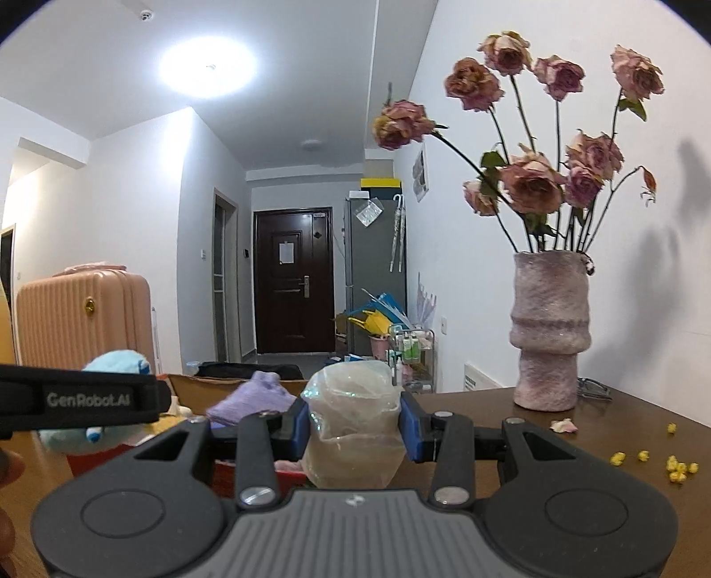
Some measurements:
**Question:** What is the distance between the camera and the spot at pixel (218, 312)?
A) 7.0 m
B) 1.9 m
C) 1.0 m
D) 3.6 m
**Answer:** D) 3.6 m

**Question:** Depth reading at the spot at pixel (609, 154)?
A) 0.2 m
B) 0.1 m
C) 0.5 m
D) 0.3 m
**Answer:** D) 0.3 m

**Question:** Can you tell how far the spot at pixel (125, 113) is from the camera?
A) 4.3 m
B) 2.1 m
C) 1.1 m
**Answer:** B) 2.1 m

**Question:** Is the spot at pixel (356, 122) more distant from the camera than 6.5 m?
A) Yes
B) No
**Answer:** B) No

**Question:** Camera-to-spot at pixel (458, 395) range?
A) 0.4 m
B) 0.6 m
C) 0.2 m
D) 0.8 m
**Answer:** B) 0.6 m

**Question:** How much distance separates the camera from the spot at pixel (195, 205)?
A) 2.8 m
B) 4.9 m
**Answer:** A) 2.8 m

